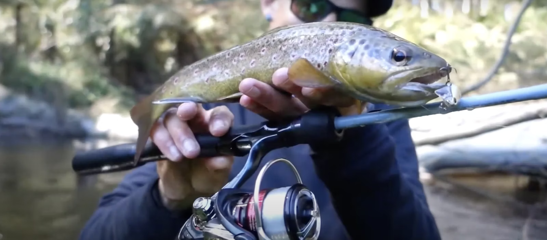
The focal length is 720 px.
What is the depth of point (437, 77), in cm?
58.7
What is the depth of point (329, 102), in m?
0.631
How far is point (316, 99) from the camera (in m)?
0.629
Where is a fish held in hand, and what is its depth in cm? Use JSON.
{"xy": [308, 68], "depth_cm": 60.1}
